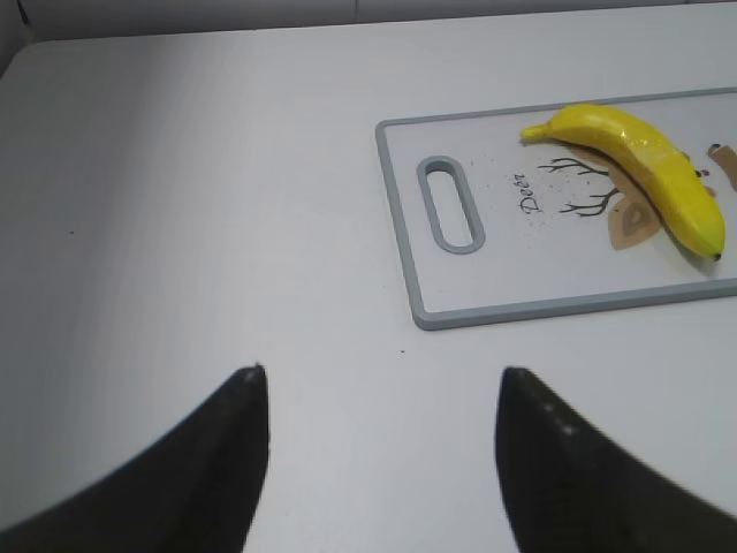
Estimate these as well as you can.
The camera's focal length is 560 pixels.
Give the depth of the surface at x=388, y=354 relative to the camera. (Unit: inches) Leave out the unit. 15.1
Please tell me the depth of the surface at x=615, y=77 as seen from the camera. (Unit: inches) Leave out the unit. 22.7
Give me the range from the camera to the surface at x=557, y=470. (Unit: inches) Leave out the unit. 3.5
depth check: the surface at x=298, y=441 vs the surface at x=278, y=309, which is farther surface at x=278, y=309
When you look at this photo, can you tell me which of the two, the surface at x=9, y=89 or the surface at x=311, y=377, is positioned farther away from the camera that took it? surface at x=9, y=89
